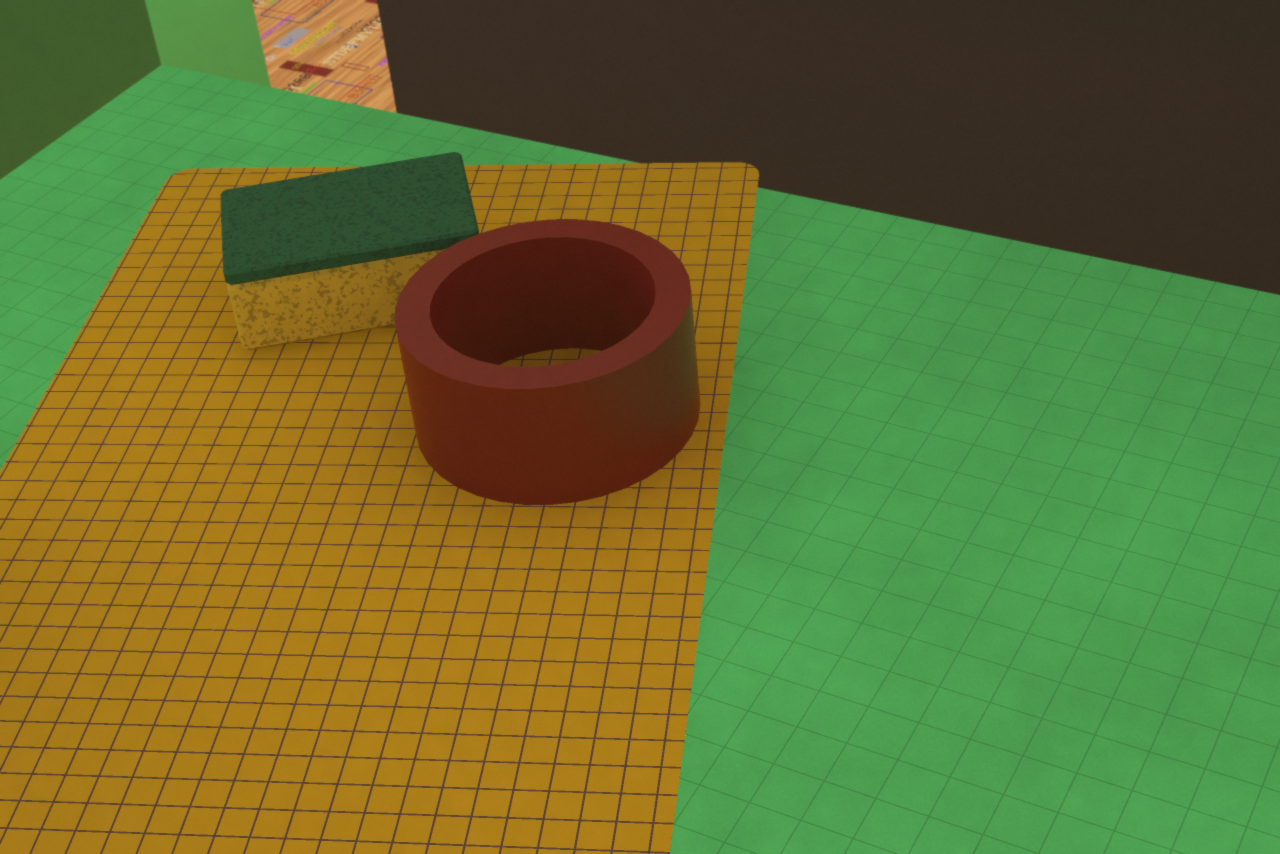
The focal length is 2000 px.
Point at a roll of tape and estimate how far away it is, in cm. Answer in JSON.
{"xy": [556, 408], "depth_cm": 63.6}
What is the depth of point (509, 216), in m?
0.80
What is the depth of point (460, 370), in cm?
64.1
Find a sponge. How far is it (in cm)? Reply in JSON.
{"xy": [337, 245], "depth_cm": 72.9}
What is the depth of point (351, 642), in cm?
61.6
